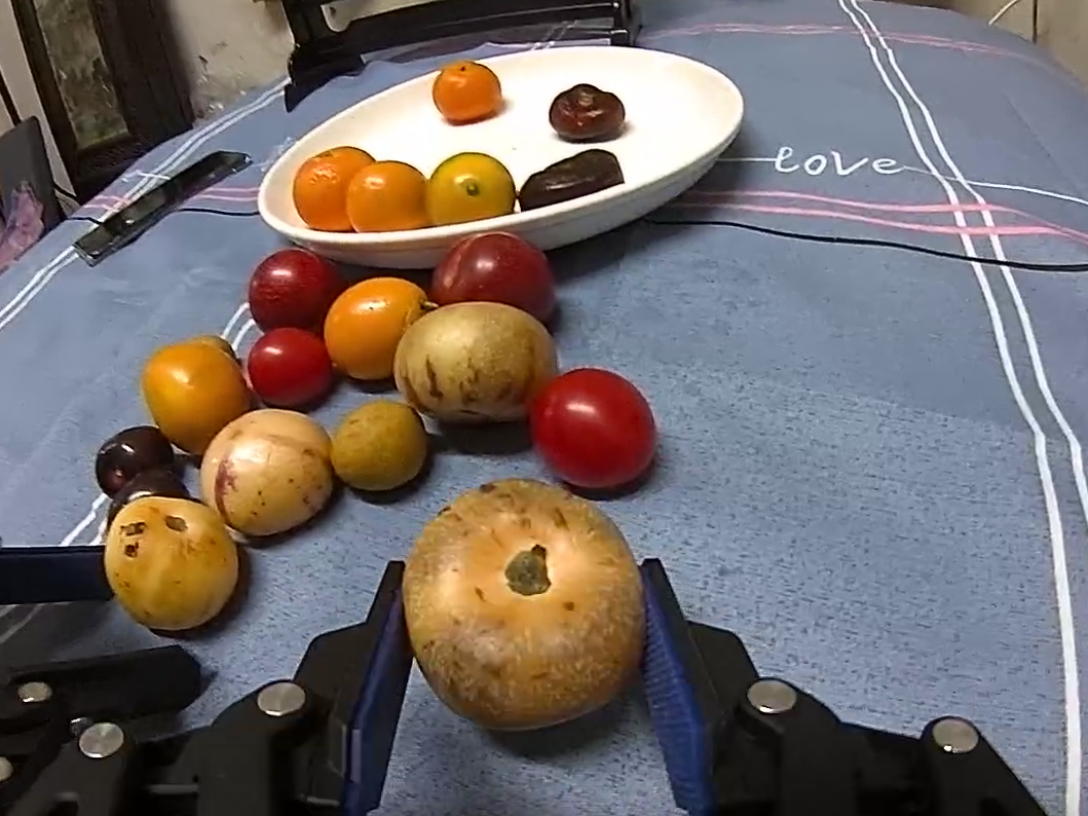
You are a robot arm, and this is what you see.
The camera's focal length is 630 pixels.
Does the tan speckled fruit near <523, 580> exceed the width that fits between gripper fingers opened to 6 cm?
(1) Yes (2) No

(2)

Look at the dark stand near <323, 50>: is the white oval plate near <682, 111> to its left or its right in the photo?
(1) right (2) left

(1)

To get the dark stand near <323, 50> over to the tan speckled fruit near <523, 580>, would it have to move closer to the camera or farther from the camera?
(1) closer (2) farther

(1)

